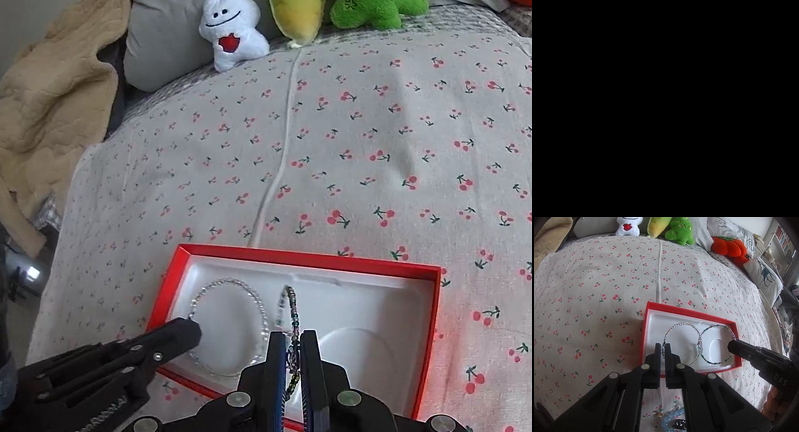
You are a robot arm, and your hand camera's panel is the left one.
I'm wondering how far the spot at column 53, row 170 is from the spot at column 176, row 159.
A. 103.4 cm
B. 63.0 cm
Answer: B. 63.0 cm
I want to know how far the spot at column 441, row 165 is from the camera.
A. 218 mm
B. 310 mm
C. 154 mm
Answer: A. 218 mm
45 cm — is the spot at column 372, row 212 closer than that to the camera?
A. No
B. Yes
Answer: B. Yes
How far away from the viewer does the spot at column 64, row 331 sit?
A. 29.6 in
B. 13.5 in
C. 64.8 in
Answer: B. 13.5 in
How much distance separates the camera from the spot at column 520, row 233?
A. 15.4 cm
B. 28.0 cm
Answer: A. 15.4 cm
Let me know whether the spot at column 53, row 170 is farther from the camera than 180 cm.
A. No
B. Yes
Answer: A. No
